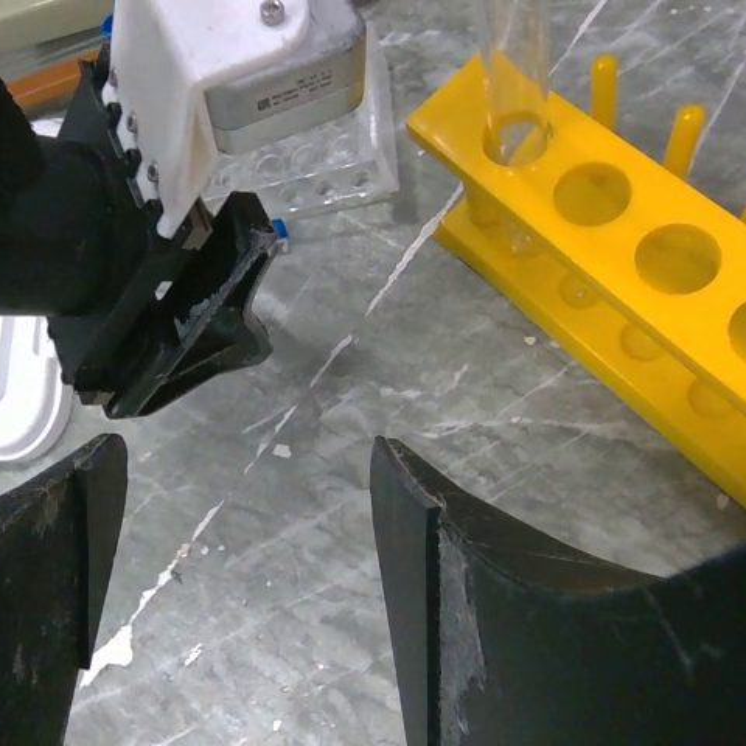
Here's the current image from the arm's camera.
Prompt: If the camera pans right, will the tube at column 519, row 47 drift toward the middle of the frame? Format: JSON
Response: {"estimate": "yes"}

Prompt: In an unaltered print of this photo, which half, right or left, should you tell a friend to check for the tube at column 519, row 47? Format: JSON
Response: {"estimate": "right"}

